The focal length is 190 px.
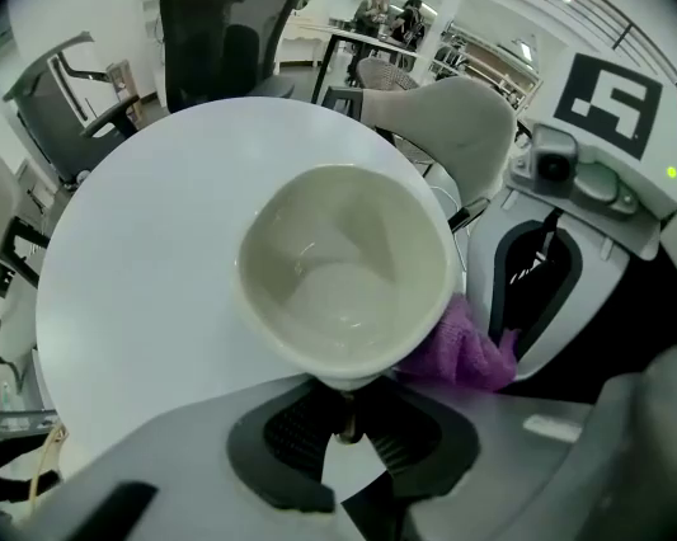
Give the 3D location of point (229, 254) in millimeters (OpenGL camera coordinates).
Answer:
(-95, 14, -154)

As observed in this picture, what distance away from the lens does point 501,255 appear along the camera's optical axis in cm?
10.1

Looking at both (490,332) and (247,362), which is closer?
(490,332)

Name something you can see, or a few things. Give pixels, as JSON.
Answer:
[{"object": "mug", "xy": [348, 274]}]

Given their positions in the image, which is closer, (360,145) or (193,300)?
(193,300)

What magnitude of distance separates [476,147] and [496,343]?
61.0cm

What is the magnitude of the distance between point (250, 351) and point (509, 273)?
0.19 m

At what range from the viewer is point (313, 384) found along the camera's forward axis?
7.8 cm

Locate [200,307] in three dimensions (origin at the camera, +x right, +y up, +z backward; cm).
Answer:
(-11.1, -3.0, -13.3)

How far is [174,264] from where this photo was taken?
139 millimetres

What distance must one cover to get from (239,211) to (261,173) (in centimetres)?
5.6

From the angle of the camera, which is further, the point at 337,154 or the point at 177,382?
the point at 337,154

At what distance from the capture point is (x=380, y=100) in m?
0.49

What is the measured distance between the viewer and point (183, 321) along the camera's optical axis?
0.412 ft

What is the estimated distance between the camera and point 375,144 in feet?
0.83

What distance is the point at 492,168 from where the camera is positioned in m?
0.40

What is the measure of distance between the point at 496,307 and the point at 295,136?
0.948 ft

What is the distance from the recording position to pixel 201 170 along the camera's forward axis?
17.9 centimetres
